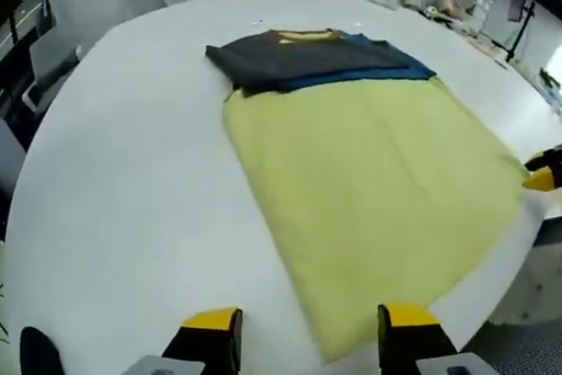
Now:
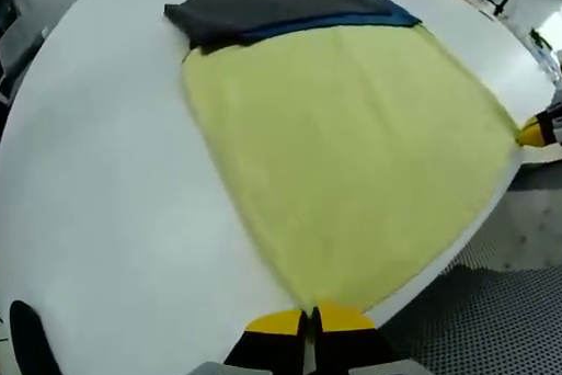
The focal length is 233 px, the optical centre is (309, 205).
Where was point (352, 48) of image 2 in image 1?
[377, 102]
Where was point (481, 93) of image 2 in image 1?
[492, 141]
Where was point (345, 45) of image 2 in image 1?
[371, 99]
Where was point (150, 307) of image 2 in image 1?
hidden
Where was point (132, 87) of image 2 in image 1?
[171, 118]
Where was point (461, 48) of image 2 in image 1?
[473, 97]
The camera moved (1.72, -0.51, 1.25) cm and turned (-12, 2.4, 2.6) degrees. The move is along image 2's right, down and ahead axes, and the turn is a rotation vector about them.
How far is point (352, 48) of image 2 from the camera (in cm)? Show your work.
Same point in image 1: (377, 102)
Lens distortion: too large to triangulate
Depth by eye ≈ 19.9 cm
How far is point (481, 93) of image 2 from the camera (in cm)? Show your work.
Same point in image 1: (492, 141)
Lens distortion: too large to triangulate
Depth by eye ≈ 23.8 cm
